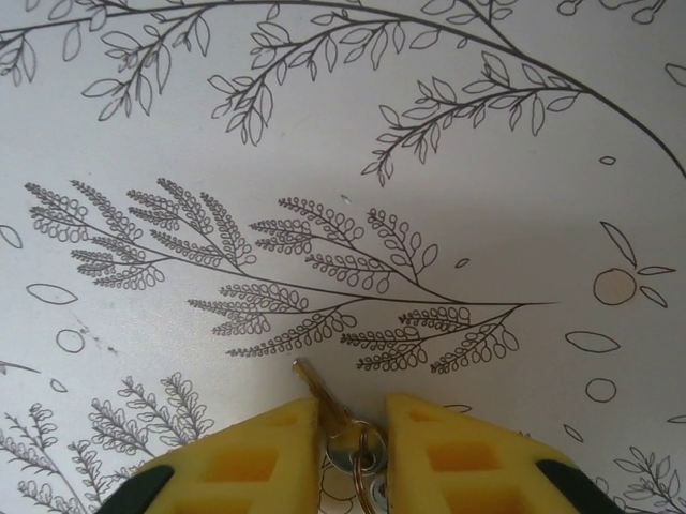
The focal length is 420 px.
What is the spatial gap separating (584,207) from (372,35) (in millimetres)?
53

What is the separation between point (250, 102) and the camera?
82 mm

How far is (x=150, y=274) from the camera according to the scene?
3.52 inches

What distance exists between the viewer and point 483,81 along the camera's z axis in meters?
0.080

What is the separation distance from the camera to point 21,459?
0.324ft

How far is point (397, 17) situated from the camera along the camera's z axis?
0.078 m

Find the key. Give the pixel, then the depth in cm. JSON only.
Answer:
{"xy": [313, 388], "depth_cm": 9.2}

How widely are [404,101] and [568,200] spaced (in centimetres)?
3.8

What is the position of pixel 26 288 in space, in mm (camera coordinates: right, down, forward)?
(-71, 7, 91)

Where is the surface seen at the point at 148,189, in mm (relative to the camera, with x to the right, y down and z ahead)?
(-41, -14, 86)

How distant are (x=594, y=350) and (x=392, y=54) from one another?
7.3cm

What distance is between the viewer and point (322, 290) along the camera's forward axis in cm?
8.8

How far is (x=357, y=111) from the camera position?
0.268 feet

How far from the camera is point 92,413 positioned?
9.6 centimetres
